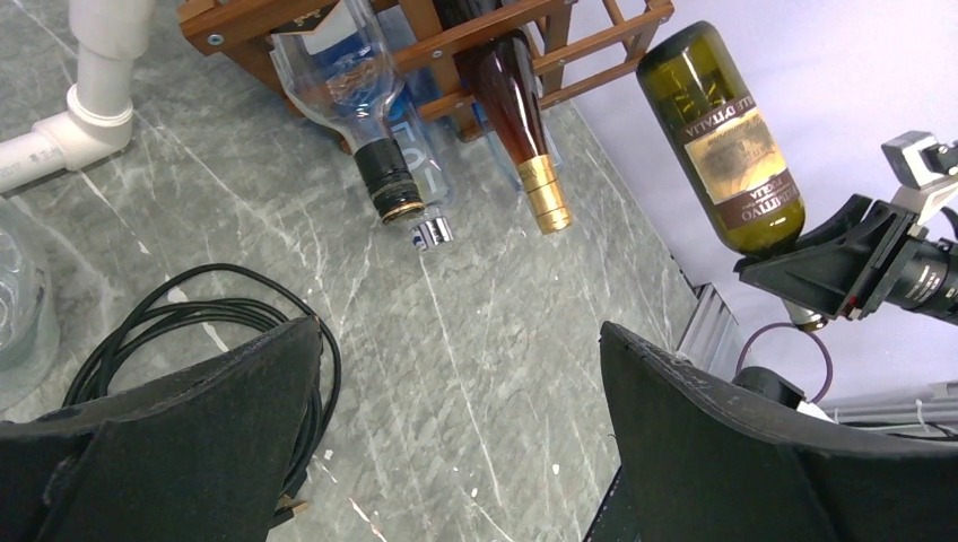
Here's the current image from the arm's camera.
<question>Relative to the point where the closed fingertips meet, find the position of the wine bottle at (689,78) along the camera axes x right, y down, z forward. Give the answer in mm.</question>
<answer>(182, -180, 252)</answer>
